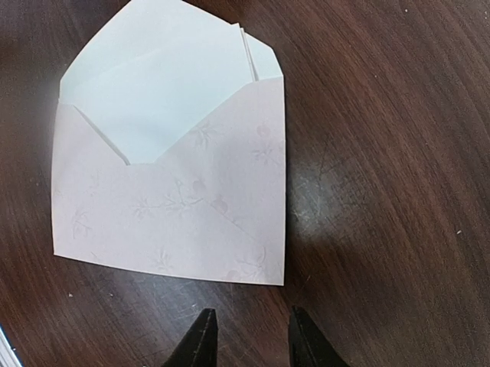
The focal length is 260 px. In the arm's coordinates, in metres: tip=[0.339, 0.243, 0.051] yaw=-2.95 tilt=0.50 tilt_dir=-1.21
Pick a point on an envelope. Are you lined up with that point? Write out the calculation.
Envelope: at (169, 172)
Spot straight below the gripper: (259, 288)
Error right in the picture ≈ -0.049 m
Error up in the picture ≈ 0.064 m
Picture right, in the arm's axes = (cos(yaw), sin(yaw)) = (cos(-2.95), sin(-2.95)) = (-0.982, -0.190)
Picture up, in the arm's axes = (-sin(yaw), cos(yaw)) = (0.190, -0.982)
Move = error right * picture right + error up * picture up = -0.049 * (-0.982, -0.190) + 0.064 * (0.190, -0.982) = (0.060, -0.054) m
Goal = tip + move = (0.339, 0.243) + (0.060, -0.054) = (0.399, 0.189) m
Distance to move = sqrt(0.060^2 + (-0.054)^2) = 0.081 m
Lined up (within 0.02 m)? 0.081 >= 0.02, so no
